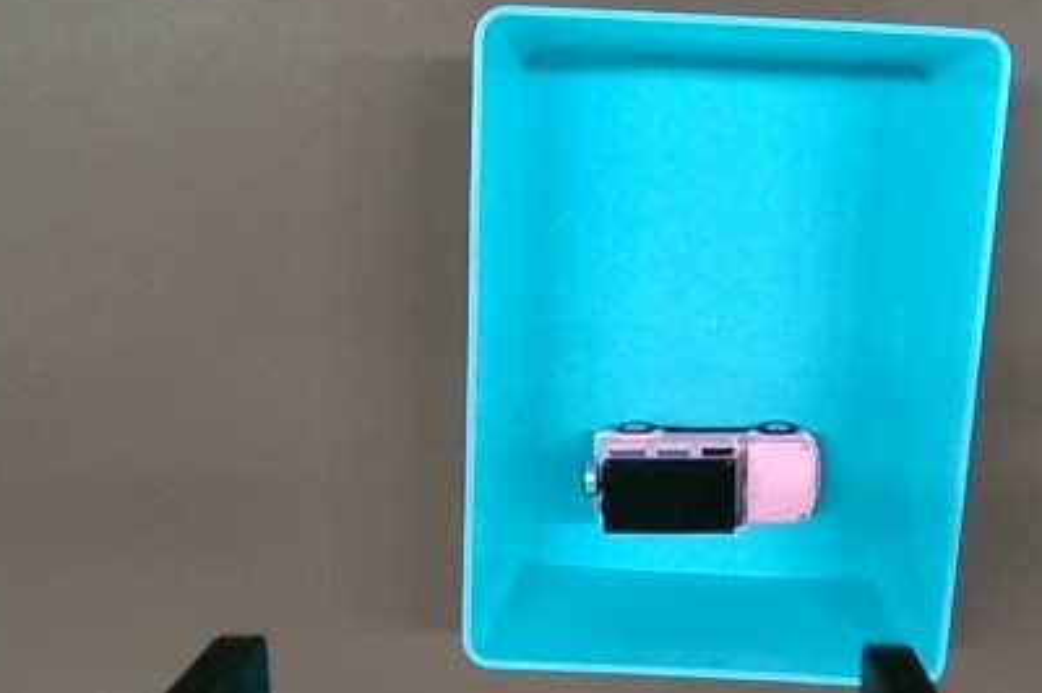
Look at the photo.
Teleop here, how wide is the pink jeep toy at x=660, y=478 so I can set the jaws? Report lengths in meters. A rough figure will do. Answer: 0.06 meters
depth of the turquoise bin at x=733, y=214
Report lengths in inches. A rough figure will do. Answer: 22 inches
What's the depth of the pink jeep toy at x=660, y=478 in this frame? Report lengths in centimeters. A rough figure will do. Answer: 54 centimeters
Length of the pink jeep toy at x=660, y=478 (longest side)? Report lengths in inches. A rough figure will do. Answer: 5 inches
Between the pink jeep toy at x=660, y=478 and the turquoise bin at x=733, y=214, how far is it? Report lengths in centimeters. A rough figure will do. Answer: 15 centimeters
